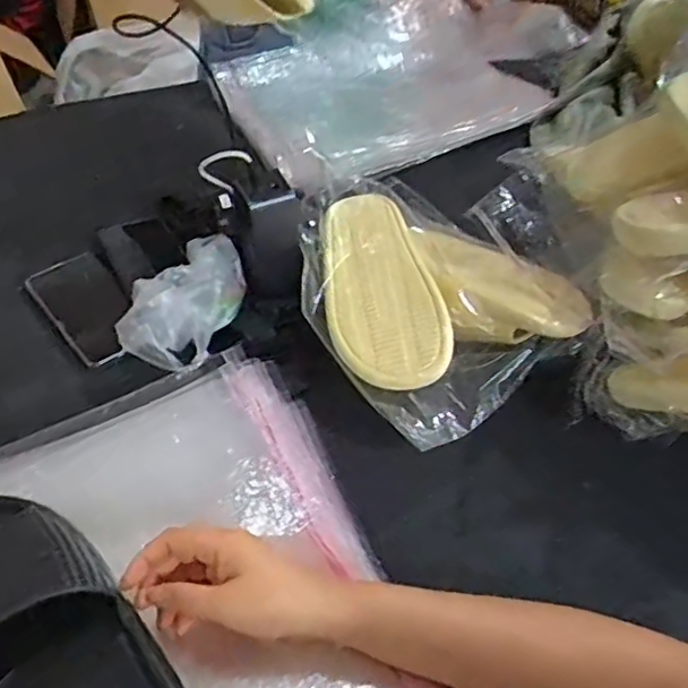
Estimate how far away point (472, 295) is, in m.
0.614
